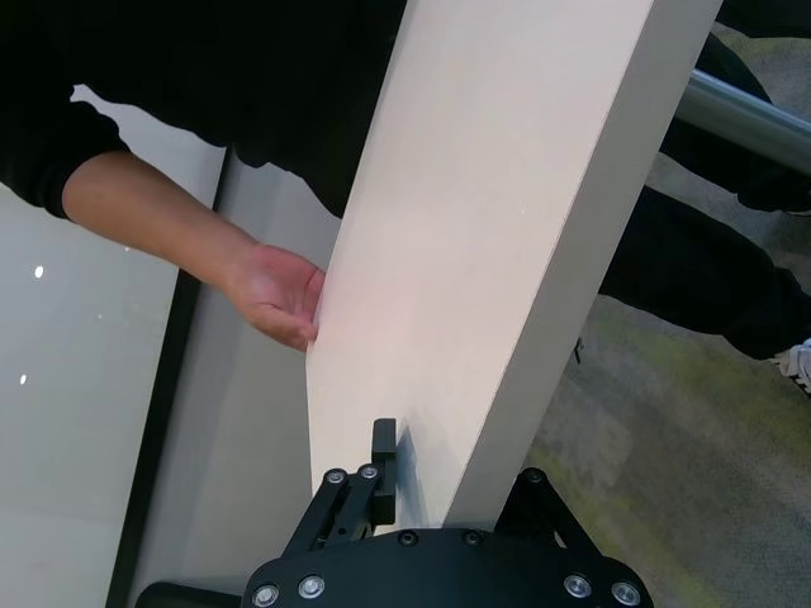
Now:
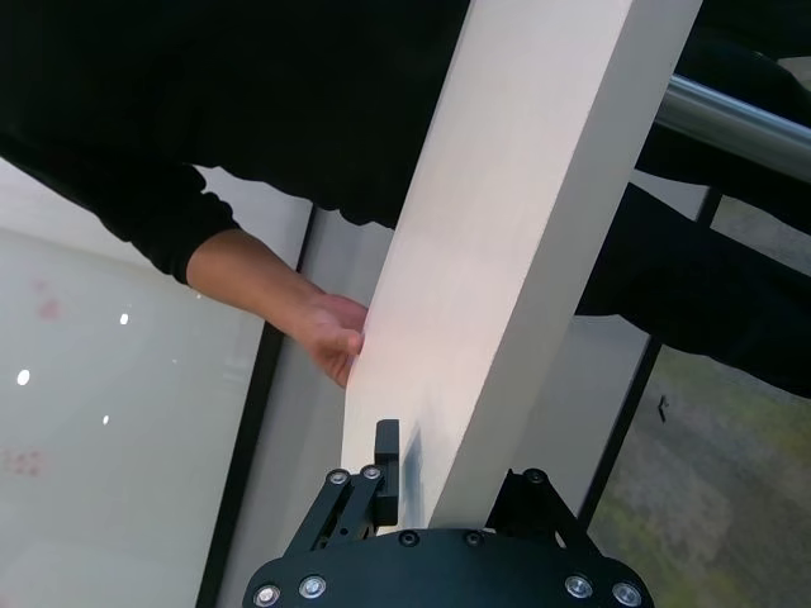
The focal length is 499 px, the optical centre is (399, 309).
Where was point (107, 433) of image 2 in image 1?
[5, 383]
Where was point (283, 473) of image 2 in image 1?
[205, 420]
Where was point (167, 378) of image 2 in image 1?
[73, 323]
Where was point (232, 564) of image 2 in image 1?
[154, 513]
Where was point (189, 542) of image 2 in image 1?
[106, 494]
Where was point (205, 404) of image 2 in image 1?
[117, 351]
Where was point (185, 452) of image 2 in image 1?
[97, 402]
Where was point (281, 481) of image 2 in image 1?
[204, 429]
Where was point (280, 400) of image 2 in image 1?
[199, 346]
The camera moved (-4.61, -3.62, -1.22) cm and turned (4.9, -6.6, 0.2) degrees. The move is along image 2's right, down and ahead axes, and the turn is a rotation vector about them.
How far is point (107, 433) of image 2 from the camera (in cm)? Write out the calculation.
Match in image 1: (5, 383)
Lens distortion: small
Without the rotation = (5, 383) rotated by (-4.9, 6.6, -0.2) degrees = (86, 421)
Parallax in x = 86 - 107 = -21 px
Pixels from centre = 86 - 399 = -313 px
Depth = (focal length · move right - pixels from centre · move ahead) / parallax = (499 · (-4.61) - (-313) · (-1.22)) / (-21) = (-2300.39 - 381.86) / (-21) = -2682.25 / (-21) = 127.7 cm
